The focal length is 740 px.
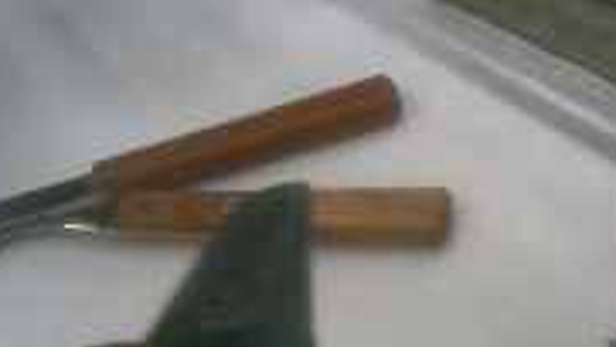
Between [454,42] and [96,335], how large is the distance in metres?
0.144

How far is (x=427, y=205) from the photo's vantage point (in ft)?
0.635

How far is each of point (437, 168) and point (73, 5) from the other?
0.632 ft

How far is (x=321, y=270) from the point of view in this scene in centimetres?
20.4

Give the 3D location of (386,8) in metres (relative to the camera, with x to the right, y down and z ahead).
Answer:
(0.029, -0.060, 0.270)

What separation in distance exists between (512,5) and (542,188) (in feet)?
0.212

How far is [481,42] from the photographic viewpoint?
0.243m

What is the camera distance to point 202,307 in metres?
0.074

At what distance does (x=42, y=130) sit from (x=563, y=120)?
0.183 m

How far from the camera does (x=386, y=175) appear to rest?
218 mm

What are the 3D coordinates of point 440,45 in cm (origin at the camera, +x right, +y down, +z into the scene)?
(4.6, -4.3, 24.8)

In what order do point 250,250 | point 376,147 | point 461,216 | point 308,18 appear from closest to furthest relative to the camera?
point 250,250
point 461,216
point 376,147
point 308,18

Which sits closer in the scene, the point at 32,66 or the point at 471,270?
the point at 471,270

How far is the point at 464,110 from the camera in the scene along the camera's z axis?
22.6 centimetres

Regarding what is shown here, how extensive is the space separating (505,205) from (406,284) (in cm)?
3.5

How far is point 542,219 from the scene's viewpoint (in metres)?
0.192

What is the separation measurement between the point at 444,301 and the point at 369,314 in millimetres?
20

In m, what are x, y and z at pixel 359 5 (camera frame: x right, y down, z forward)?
(0.020, -0.062, 0.276)

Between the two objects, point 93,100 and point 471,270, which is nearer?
point 471,270

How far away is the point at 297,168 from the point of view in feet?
0.757

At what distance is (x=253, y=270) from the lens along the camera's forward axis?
0.081 meters

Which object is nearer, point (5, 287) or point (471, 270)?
point (471, 270)

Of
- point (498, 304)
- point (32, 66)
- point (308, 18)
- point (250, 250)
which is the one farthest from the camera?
point (32, 66)
